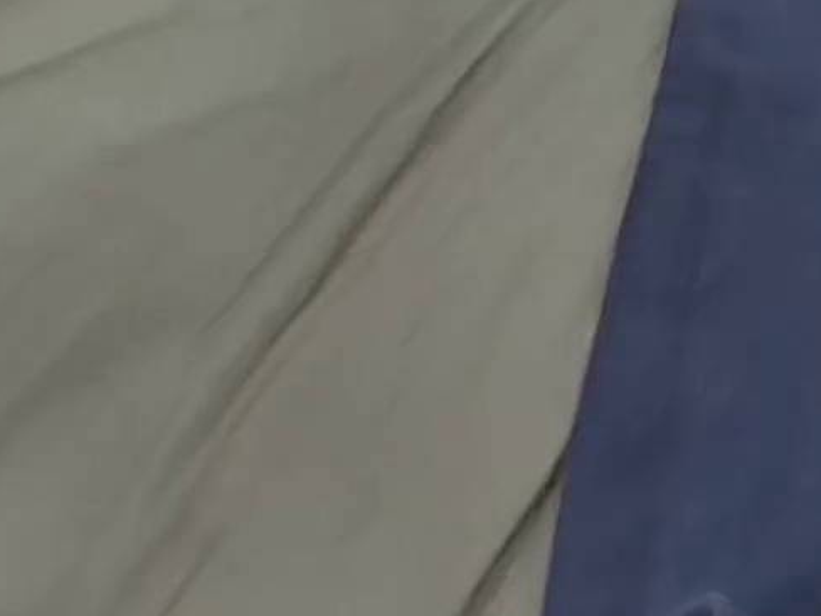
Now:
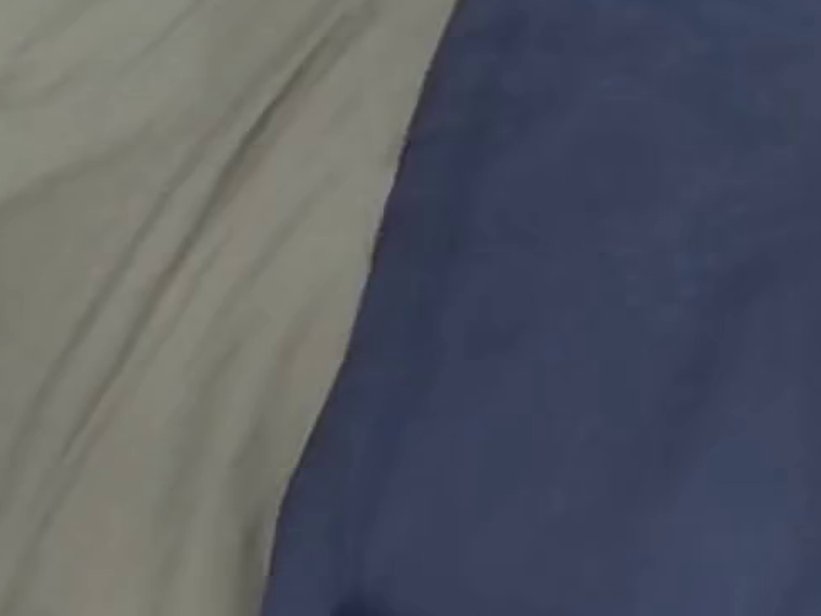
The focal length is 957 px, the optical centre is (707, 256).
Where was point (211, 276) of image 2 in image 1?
[418, 213]
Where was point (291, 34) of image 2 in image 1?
out of view
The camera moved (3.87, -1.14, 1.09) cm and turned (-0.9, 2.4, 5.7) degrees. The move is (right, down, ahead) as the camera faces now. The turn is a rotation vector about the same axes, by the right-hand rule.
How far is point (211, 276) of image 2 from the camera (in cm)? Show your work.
Match in image 1: (418, 213)
Lens distortion: too large to triangulate
Estimated depth ≈ 20.9 cm
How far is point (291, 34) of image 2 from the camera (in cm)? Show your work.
Match in image 1: out of view, so can't triangulate
Estimated depth ≈ 25.1 cm
